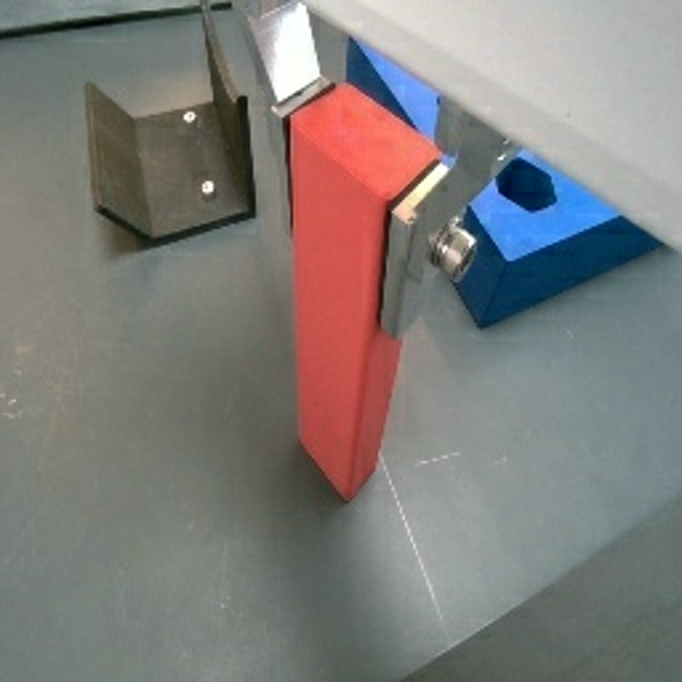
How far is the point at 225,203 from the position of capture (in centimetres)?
31.8

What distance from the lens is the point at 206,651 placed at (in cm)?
19.1

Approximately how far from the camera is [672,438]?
0.256 meters

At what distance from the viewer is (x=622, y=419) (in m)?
0.259

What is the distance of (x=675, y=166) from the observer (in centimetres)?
5.8

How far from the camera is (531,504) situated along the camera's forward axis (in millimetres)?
231

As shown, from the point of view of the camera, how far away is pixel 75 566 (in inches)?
8.02

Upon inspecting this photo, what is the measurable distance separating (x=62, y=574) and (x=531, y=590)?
0.235 metres

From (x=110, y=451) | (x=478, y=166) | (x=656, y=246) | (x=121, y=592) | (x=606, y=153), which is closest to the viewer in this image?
(x=606, y=153)

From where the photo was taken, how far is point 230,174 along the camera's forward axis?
0.333 metres

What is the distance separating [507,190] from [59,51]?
0.441 meters

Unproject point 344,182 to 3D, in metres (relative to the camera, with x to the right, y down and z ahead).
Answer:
(0.003, -0.033, 0.116)

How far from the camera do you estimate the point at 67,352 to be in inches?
10.16

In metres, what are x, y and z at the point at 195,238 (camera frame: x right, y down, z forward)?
(-0.102, -0.057, 0.308)

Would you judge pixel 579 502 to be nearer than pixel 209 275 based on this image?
Yes

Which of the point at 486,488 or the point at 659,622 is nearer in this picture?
the point at 659,622

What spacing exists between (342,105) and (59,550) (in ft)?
0.686

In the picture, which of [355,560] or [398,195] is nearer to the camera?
[398,195]

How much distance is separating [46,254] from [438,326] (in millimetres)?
279

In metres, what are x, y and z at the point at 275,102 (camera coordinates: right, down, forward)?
(-0.018, -0.055, 0.127)

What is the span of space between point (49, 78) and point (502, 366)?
0.448 metres

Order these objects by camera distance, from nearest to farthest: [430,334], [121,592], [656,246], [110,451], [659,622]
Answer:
1. [659,622]
2. [121,592]
3. [110,451]
4. [430,334]
5. [656,246]
